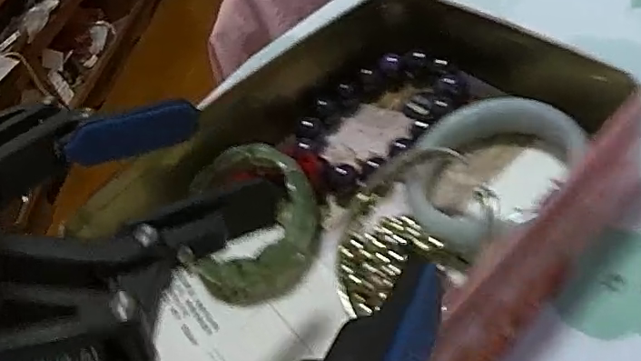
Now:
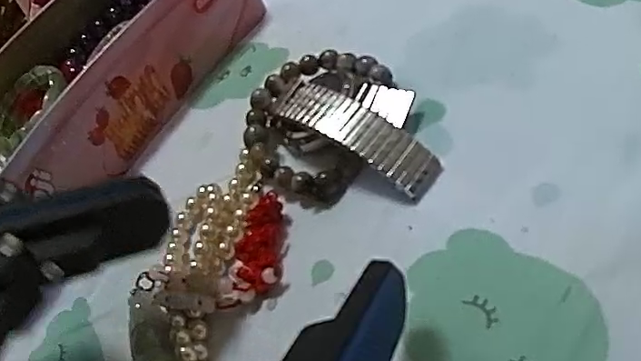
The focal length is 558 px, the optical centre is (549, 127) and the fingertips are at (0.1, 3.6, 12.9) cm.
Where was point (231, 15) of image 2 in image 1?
[618, 186]
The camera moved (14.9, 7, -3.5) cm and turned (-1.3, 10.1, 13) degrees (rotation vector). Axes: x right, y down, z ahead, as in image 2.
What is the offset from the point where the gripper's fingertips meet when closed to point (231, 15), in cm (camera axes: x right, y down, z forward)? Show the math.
Match in image 1: (618, 186)
Lens distortion: too large to triangulate
Estimated depth ≈ 23.4 cm
Right of the camera ≈ -15.4 cm
Down from the camera ≈ -5.4 cm
From the fingertips = (right, down, depth) - fingertips = (-15.4, -5.4, 23.4) - (0.1, 3.6, 12.9) = (-15.5, -9.0, 10.5) cm
Would the fingertips close on that exact spot? no
